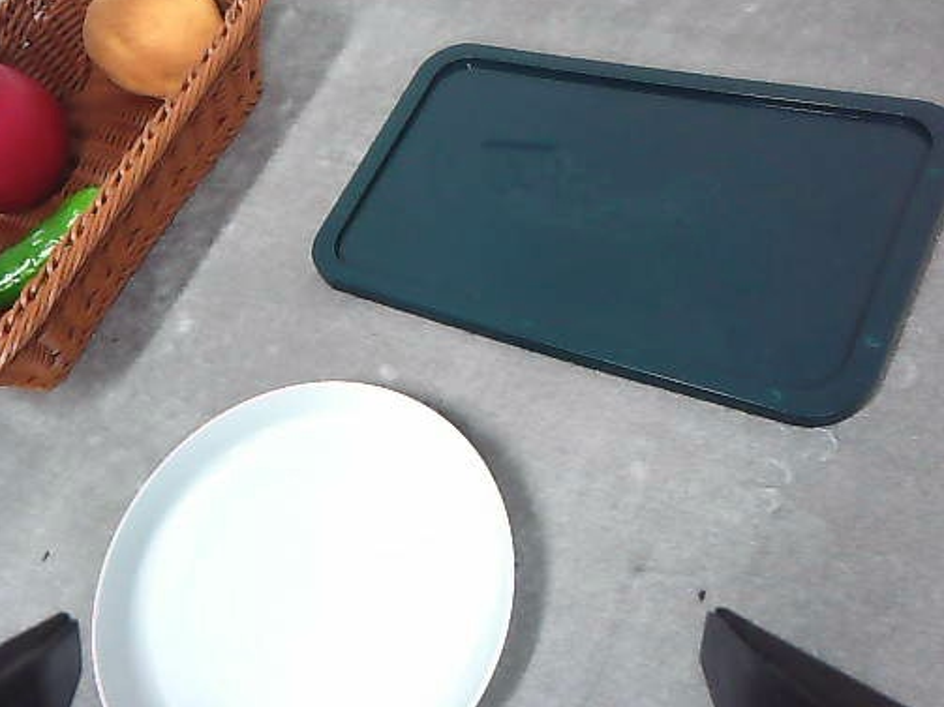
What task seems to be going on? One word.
Sorting
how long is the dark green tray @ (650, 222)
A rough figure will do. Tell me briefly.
27 cm end to end.
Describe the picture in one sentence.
A gripper's dark fingertips are at the bottom edge of a view of a gray surface holding an empty round white plate, an empty dark teal tray, and a brown wicker basket with an orange item, a red item and a green pepper-like item.
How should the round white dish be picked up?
Grip its rim and keep it level.
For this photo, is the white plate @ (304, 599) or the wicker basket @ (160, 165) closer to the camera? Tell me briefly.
The white plate is closest.
